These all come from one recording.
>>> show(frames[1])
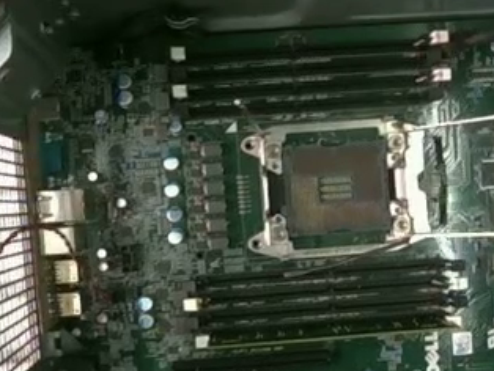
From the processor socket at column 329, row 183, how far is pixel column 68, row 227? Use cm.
approx. 14.5cm
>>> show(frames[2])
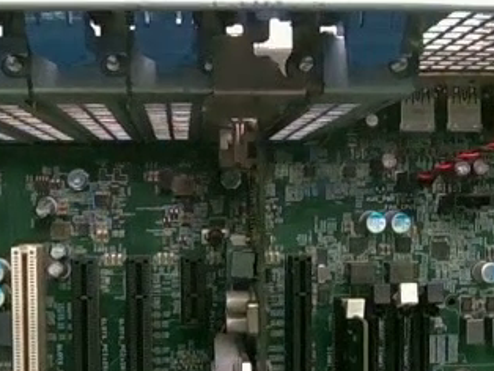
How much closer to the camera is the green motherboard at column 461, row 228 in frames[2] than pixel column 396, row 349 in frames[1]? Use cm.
10.5cm
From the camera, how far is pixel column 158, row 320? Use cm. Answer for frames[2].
approx. 23.5cm
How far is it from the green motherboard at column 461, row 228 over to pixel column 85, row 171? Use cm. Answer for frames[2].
approx. 14.9cm
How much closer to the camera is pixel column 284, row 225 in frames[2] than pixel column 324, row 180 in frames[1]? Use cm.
11.0cm
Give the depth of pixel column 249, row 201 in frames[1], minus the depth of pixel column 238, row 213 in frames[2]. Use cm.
11.0cm
